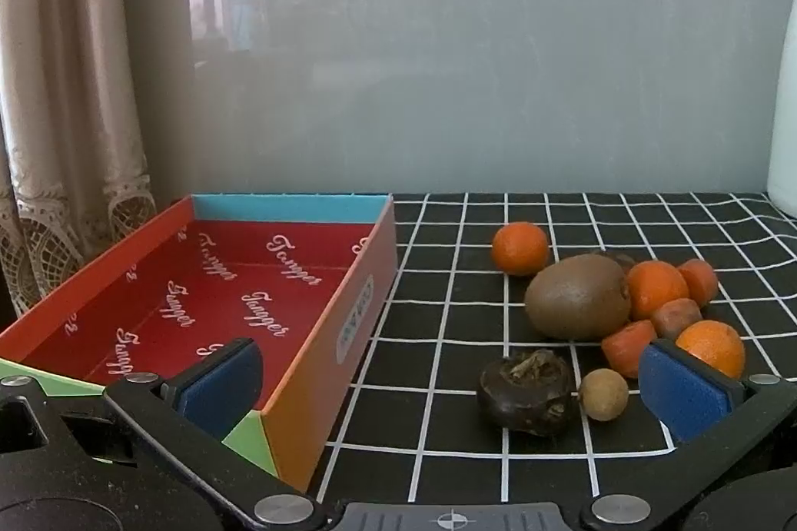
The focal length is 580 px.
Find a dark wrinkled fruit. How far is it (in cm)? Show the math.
Pixel: (526, 390)
Endpoints: (480, 408), (573, 386)
Apparent size = sqrt((573 - 480)^2 + (408 - 386)^2) = 96 px
True size ≈ 4.4 cm
Distance = focal length * true size / apparent size = 580 * 4.4 / 96 = 26.6 cm
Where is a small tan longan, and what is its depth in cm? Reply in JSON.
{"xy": [603, 394], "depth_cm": 25.2}
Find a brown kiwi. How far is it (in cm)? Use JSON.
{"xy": [578, 306], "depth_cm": 30.2}
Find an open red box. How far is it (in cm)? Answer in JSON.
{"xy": [208, 297], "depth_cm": 37.6}
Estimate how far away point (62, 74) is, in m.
0.53
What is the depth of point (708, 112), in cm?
55.5
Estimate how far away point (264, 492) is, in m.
0.06
